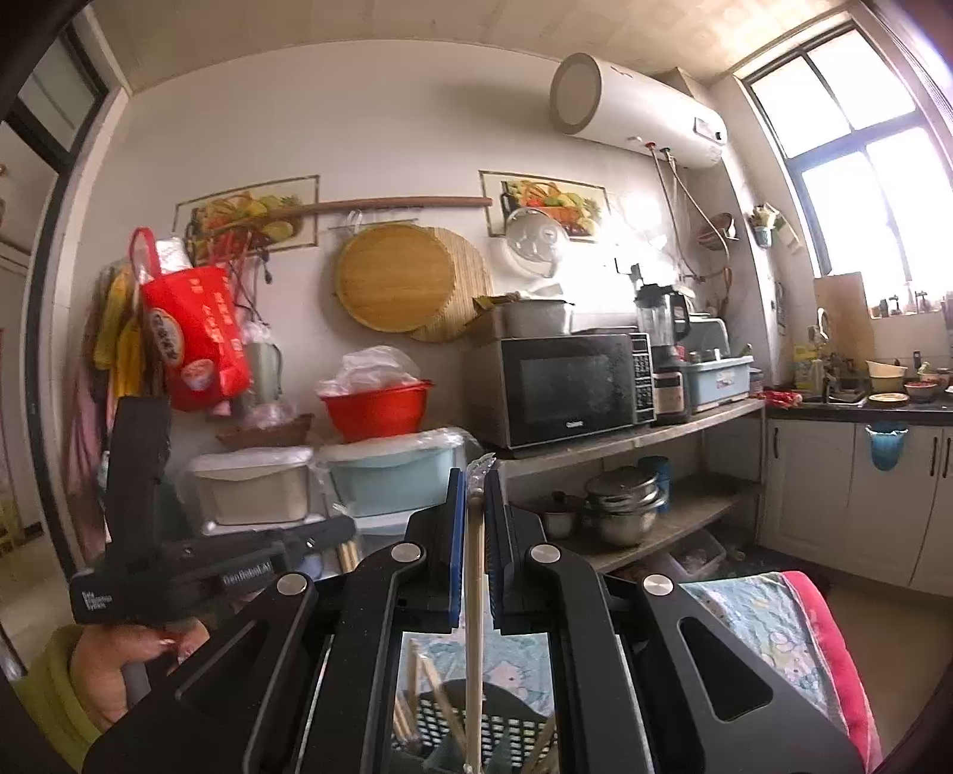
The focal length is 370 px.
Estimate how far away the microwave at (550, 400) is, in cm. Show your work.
Real size: about 25.3 cm
Edges: (547, 337), (552, 442)
Size in pixels = sqrt((552 - 547)^2 + (442 - 337)^2) = 105 px
Depth = focal length * real size / size in pixels = 370 * 25.3 / 105 = 89.2 cm
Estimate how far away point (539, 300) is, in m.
0.857
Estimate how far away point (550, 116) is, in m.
1.296
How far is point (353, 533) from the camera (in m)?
0.218
